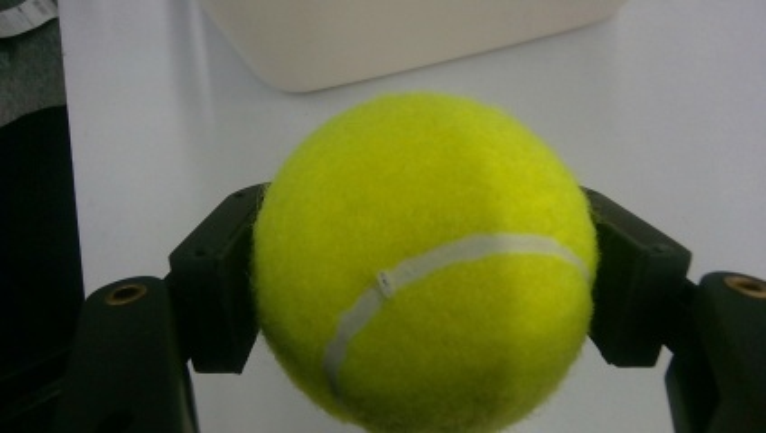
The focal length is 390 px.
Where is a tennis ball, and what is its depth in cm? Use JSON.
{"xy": [423, 262], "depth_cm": 6.1}
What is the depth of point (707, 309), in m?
0.07
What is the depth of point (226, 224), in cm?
8.3
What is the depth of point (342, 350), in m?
0.06
